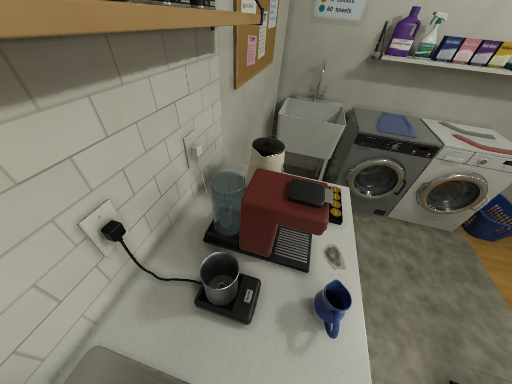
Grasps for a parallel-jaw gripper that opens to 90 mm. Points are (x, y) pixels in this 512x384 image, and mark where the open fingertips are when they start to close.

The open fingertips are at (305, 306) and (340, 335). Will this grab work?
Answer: No

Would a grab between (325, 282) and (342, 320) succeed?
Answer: Yes

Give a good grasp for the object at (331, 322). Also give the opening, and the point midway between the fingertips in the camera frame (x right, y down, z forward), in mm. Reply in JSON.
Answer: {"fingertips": [[318, 286], [346, 320]], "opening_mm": 85, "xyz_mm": [179, 260, 465]}

